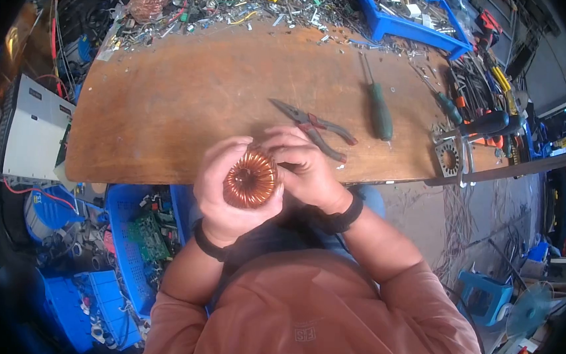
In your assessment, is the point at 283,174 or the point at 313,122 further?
the point at 313,122

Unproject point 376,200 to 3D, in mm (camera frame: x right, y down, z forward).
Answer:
(271, 70, 550)

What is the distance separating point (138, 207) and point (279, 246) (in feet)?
2.766

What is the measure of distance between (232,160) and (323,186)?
135 mm

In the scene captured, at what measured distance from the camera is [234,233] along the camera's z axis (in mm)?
221

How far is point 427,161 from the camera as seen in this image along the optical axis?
33.7cm

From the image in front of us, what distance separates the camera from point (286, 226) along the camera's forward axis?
49.8 cm

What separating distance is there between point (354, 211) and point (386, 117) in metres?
0.172

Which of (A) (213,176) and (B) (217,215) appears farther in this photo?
(B) (217,215)

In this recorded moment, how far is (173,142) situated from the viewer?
0.316 metres

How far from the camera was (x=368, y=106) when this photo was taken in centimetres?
33.8

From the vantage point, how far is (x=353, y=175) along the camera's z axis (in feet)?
1.088

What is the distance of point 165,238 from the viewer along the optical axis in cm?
75.4

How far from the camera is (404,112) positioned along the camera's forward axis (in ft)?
1.130

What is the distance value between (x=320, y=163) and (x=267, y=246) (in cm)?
28.5

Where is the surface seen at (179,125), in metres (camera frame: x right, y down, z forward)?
(-0.183, -0.089, 0.319)

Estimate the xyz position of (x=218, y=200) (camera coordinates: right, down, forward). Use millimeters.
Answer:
(-59, 21, 179)

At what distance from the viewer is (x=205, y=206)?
0.178 meters

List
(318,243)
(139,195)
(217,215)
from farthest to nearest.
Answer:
(139,195), (318,243), (217,215)

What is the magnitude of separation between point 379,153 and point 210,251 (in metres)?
0.315

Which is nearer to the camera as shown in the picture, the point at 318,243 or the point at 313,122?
the point at 313,122

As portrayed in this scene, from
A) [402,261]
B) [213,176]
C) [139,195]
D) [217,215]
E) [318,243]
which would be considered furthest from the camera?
[139,195]

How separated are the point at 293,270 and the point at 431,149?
357mm
